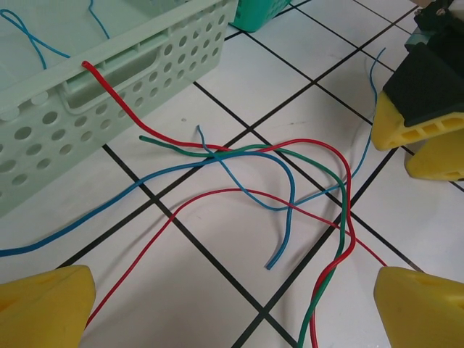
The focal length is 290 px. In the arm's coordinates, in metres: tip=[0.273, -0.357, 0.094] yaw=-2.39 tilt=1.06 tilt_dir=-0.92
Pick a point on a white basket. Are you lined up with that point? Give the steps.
White basket: at (59, 116)
Going straight down, the gripper lands at: (207, 316)
Gap right in the image ≈ -0.091 m
Gap up in the image ≈ 0.089 m
Image right, in the arm's axes = (cos(yaw), sin(yaw)) = (cos(-2.39), sin(-2.39)) = (-0.731, -0.683)
Image up, in the arm's axes = (-sin(yaw), cos(yaw)) = (0.683, -0.731)
Move = gap right * image right + gap up * image up = -0.091 * (-0.731, -0.683) + 0.089 * (0.683, -0.731) = (0.127, -0.003) m
New position = tip + move = (0.273, -0.357) + (0.127, -0.003) = (0.400, -0.360) m
Distance to move = sqrt(0.127^2 + (-0.003)^2) = 0.127 m
Lined up (within 0.02 m)? 0.127 >= 0.02, so no
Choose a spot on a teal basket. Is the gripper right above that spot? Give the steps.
Teal basket: at (254, 14)
Going straight down, the gripper lands at: (207, 316)
Gap right in the image ≈ 0.030 m
Gap up in the image ≈ 0.274 m
Image right, in the arm's axes = (cos(yaw), sin(yaw)) = (cos(-2.39), sin(-2.39)) = (-0.731, -0.683)
Image up, in the arm's axes = (-sin(yaw), cos(yaw)) = (0.683, -0.731)
Move = gap right * image right + gap up * image up = 0.030 * (-0.731, -0.683) + 0.274 * (0.683, -0.731) = (0.165, -0.221) m
New position = tip + move = (0.273, -0.357) + (0.165, -0.221) = (0.438, -0.578) m
Distance to move = sqrt(0.165^2 + (-0.221)^2) = 0.276 m
Lined up (within 0.02 m)? 0.276 >= 0.02, so no
